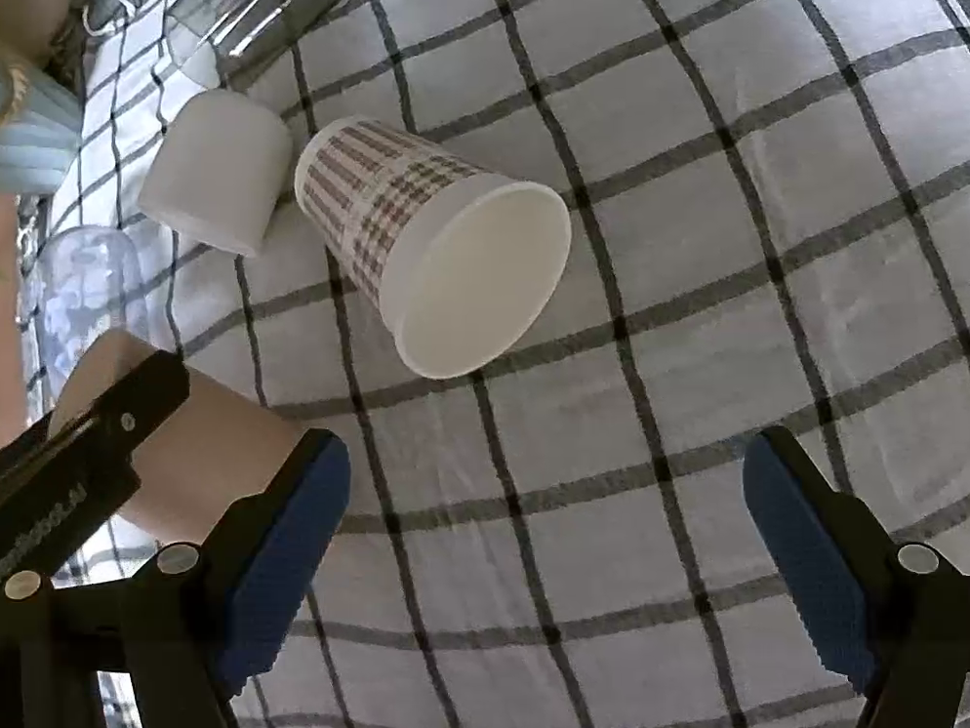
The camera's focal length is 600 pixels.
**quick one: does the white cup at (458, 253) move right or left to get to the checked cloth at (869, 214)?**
right

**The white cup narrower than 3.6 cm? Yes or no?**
no

